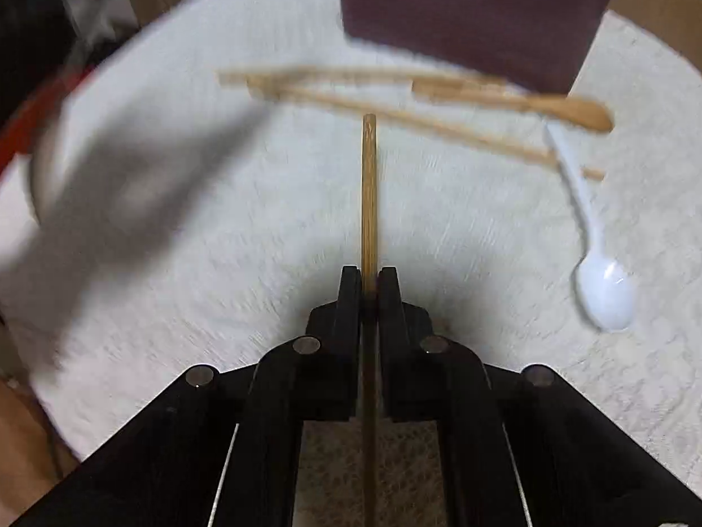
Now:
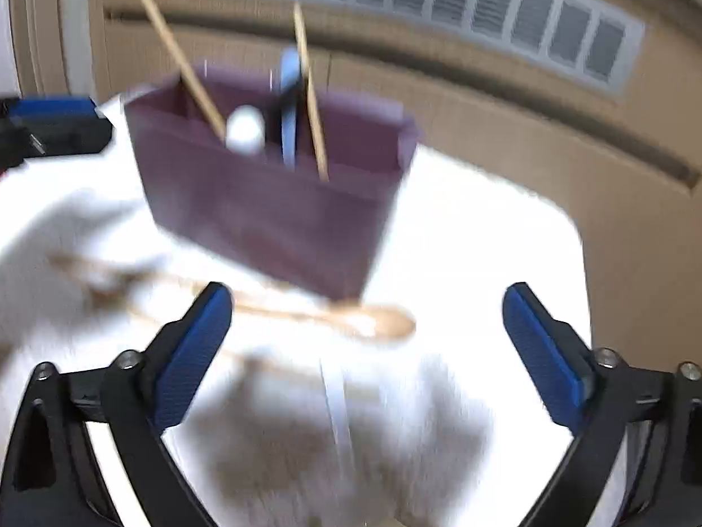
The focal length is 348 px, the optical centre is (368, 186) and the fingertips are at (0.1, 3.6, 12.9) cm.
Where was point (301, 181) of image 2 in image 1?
out of view
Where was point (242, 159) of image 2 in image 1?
out of view
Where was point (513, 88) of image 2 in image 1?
out of view
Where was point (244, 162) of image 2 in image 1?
out of view
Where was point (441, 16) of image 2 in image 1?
out of view
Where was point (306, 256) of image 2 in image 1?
[526, 40]
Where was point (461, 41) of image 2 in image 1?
out of view
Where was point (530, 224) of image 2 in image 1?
[676, 72]
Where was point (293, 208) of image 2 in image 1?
out of view
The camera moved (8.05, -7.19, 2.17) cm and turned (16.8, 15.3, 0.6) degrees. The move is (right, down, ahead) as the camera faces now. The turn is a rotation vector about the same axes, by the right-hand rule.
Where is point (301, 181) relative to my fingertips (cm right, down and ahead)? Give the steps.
Match in image 1: out of view, so can't triangulate
Estimated depth ≈ 17.0 cm
Right of the camera = (x - centre x) · depth / focal length = (301 - 368) · 17.0 / 348 = -3.3 cm
Down from the camera = (y - centre y) · depth / focal length = (181 - 186) · 17.0 / 348 = -0.2 cm
From the fingertips = (right, down, depth) - fingertips = (-3.3, -0.2, 17.0) - (0.1, 3.6, 12.9) = (-3.4, -3.8, 4.1) cm
Between the fingers? no
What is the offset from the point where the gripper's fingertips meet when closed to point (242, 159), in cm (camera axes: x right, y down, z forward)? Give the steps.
Match in image 1: out of view, so can't triangulate
Estimated depth ≈ 17.2 cm
Right of the camera ≈ -6.5 cm
Down from the camera ≈ -1.4 cm
From the fingertips = (right, down, depth) - fingertips = (-6.5, -1.4, 17.2) - (0.1, 3.6, 12.9) = (-6.6, -5.0, 4.3) cm
Between the fingers? no
